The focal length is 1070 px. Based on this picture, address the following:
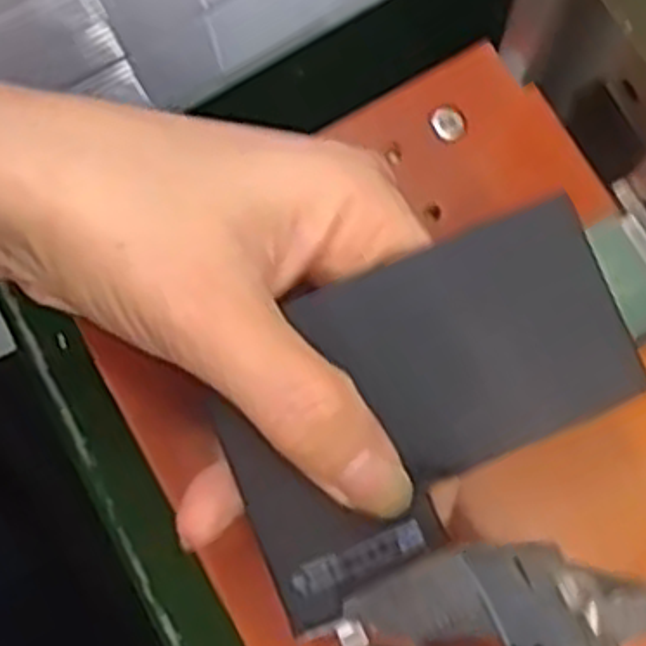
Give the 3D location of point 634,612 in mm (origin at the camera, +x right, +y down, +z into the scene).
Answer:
(46, 42, 159)

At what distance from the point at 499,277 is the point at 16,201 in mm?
101

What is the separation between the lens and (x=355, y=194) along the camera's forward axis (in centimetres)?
22.5

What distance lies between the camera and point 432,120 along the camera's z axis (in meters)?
0.289

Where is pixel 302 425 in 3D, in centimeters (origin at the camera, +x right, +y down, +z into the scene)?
(-0.4, 1.9, 20.8)

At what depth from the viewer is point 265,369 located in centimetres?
20.8

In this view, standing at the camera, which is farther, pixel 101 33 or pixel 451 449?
pixel 101 33

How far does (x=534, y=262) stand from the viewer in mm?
228

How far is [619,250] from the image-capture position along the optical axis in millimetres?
272

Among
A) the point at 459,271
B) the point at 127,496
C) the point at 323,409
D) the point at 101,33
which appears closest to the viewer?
the point at 323,409

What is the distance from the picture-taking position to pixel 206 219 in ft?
0.707

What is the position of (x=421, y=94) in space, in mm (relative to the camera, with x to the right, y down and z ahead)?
(27, -63, 290)

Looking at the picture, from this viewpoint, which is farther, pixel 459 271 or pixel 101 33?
pixel 101 33

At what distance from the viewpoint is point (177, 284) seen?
0.686 ft

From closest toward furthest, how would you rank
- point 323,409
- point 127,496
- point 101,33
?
point 323,409
point 101,33
point 127,496

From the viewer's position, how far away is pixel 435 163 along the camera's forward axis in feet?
0.954

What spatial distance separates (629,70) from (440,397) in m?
0.099

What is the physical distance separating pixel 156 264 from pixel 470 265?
6.7 centimetres

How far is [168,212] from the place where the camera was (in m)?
0.216

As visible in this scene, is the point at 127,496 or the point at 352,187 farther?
the point at 127,496

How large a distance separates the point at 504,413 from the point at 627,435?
57 mm

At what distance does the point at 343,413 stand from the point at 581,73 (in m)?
0.132

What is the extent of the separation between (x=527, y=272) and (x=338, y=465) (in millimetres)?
58
